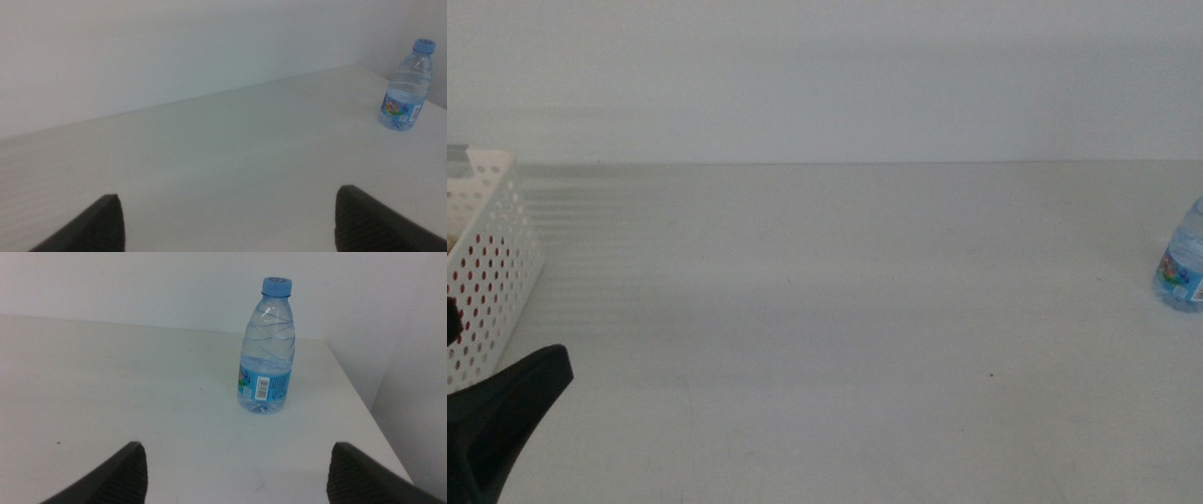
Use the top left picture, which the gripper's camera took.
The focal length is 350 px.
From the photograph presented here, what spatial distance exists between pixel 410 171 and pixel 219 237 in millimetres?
337

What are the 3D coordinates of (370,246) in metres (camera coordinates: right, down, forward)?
(0.040, 0.033, 0.096)

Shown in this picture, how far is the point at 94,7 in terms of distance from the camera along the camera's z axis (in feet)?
1.755

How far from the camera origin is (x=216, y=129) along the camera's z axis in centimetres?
66.1

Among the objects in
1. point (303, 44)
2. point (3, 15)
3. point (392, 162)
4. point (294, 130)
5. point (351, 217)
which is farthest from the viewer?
point (303, 44)

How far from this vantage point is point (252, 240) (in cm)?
44.1

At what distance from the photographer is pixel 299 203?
50.2cm

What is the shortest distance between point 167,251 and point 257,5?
478 millimetres

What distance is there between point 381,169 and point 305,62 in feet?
1.090

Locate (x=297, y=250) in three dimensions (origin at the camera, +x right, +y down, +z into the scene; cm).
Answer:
(9.1, 15.3, 42.9)

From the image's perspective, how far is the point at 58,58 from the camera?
1.807 ft

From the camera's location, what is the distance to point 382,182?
54.2 centimetres

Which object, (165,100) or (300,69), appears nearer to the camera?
(165,100)

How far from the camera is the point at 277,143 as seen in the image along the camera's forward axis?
63.3cm

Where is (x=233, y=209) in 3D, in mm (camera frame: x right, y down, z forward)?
(14, 117, 484)

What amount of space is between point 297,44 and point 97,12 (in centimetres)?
42.8

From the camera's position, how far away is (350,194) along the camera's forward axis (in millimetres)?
108

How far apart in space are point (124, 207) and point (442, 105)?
32.43 inches

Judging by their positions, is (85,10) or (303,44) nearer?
(85,10)

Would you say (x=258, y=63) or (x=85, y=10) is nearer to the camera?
(x=85, y=10)

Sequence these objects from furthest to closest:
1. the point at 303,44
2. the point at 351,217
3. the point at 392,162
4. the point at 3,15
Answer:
1. the point at 303,44
2. the point at 392,162
3. the point at 3,15
4. the point at 351,217

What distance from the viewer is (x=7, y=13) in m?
0.485

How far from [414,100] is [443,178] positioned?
140 mm
